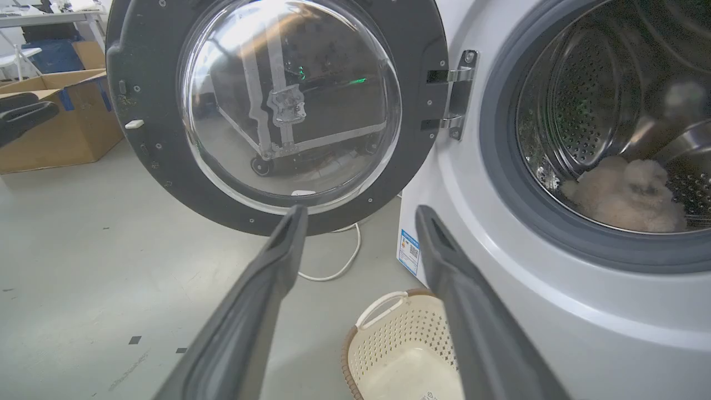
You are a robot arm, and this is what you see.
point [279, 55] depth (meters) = 0.31
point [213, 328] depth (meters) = 0.06
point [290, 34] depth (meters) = 0.30
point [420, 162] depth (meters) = 0.47
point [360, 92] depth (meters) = 0.32
